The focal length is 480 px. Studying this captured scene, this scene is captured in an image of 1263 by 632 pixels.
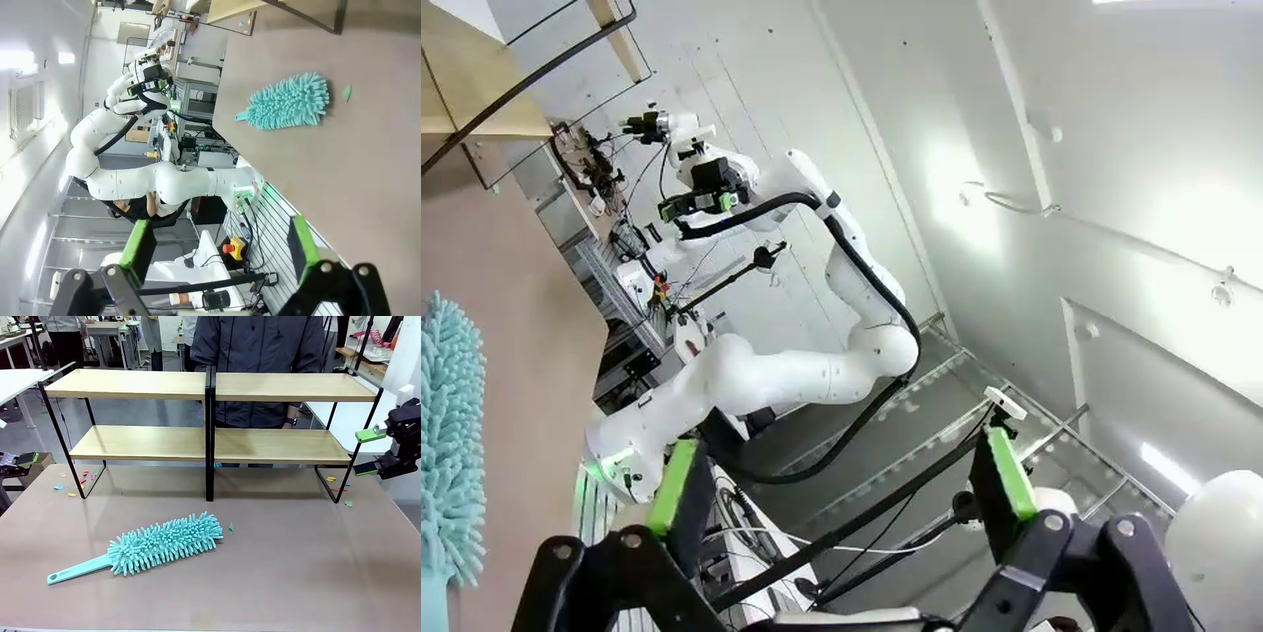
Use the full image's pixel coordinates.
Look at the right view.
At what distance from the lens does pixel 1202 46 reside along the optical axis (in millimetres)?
1010

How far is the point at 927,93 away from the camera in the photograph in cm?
269.0

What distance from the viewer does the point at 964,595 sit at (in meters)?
2.373

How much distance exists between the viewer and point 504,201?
0.710 m

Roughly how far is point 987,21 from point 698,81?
2.186 metres

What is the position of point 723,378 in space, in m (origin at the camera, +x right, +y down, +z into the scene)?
(-0.228, 0.105, 0.891)

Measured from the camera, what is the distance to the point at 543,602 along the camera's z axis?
69mm

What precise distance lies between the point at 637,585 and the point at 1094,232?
2.427 meters

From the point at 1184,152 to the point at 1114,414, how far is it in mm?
1952

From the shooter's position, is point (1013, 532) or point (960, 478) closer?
point (1013, 532)

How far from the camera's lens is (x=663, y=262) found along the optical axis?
6.356 ft

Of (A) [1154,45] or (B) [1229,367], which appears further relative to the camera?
(B) [1229,367]

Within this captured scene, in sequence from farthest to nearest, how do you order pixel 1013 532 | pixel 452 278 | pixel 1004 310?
pixel 1004 310, pixel 452 278, pixel 1013 532

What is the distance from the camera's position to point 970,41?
6.745 feet

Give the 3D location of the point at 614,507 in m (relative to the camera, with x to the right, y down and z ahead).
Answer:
(-0.450, 0.362, 0.821)

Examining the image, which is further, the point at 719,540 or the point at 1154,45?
the point at 1154,45

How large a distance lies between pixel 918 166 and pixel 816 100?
951mm

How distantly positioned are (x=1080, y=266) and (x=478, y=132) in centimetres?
258.2

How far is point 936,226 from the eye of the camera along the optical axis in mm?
3717

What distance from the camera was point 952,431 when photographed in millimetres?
3454

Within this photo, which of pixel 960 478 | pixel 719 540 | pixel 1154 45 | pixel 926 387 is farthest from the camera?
pixel 926 387

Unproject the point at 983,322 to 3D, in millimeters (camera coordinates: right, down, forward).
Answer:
(1177, -3, 3906)

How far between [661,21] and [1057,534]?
379.1 centimetres
